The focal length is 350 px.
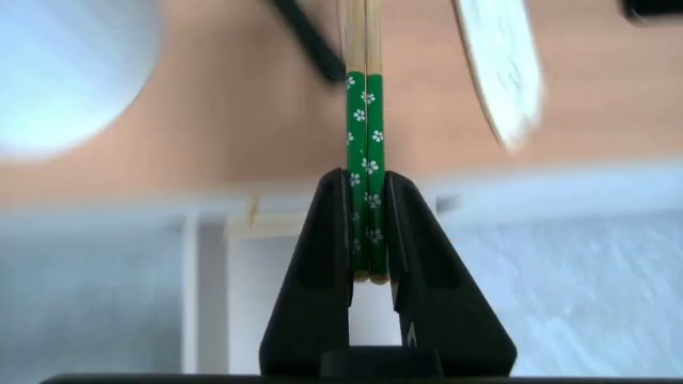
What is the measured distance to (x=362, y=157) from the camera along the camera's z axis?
13.4 cm

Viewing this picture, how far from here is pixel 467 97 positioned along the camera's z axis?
0.808 feet

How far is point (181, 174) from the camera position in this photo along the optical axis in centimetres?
23.9

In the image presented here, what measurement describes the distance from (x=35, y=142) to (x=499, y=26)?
12.68 inches

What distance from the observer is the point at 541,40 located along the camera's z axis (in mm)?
260

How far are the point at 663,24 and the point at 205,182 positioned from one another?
1.188 feet

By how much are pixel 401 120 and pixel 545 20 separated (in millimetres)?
142

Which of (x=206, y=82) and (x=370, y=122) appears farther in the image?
(x=206, y=82)

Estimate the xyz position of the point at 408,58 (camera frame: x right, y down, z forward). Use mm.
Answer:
(50, -97, 253)

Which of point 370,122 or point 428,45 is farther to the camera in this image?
point 428,45

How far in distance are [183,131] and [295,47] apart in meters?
0.100

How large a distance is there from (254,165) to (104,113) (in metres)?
0.102

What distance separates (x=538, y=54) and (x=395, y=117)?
12.0 cm

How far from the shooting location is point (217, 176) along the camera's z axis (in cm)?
23.9

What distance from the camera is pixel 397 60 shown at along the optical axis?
9.95 inches

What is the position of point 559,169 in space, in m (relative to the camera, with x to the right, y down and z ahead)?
(0.159, -0.016, 0.251)

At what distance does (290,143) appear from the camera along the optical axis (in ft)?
0.794

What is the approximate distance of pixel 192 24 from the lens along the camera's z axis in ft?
0.845

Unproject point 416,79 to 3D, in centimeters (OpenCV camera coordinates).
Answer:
(5.5, -8.0, 24.9)

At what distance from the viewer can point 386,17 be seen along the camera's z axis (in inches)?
10.28
